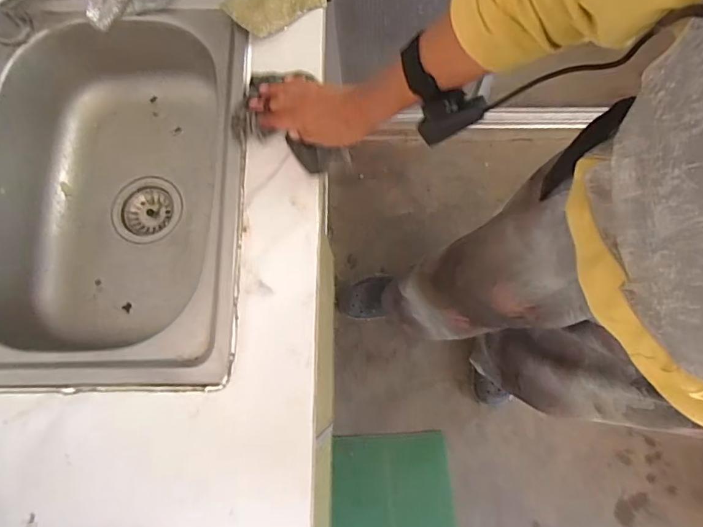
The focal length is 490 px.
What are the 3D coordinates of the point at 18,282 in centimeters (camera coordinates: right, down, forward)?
(-48.3, 2.7, 72.5)

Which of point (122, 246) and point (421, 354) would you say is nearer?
point (122, 246)

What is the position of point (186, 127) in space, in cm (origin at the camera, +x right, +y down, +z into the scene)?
(-26.7, -22.2, 79.6)

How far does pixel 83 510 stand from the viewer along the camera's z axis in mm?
532

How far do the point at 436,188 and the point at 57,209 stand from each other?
0.959m

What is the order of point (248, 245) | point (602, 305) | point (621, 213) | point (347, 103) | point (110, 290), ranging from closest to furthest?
point (621, 213), point (602, 305), point (347, 103), point (248, 245), point (110, 290)

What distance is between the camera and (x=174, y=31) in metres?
0.692

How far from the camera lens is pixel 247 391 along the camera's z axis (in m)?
0.548

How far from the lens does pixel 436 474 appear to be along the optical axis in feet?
4.067

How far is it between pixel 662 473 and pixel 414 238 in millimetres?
899

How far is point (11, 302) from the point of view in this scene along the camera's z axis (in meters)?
0.706

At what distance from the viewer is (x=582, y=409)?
28.92 inches

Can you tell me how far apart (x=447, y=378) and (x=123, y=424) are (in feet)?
2.842

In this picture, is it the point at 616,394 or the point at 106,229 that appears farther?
the point at 106,229

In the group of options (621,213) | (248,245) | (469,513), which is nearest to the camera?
(621,213)

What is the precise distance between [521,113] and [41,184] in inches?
45.87

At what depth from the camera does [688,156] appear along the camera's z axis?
0.681 ft

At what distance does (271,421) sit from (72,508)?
0.733 feet

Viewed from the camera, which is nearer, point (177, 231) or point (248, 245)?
point (248, 245)

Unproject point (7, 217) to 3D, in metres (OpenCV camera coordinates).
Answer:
(-0.519, -0.070, 0.754)

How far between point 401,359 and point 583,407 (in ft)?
1.936

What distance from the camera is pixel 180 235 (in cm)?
76.4

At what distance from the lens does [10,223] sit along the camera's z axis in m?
0.752
